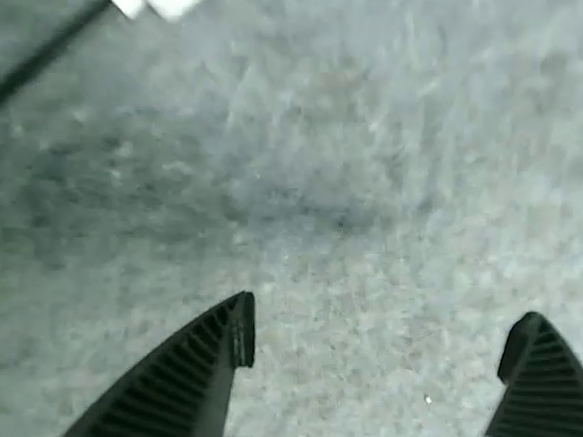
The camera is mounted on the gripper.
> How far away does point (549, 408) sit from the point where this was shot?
0.083 meters
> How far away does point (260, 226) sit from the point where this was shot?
0.158 meters
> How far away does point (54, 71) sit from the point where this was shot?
0.152 meters
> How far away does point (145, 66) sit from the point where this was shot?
0.152 meters
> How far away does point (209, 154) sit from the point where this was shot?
0.155 meters
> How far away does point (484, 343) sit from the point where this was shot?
0.164 meters
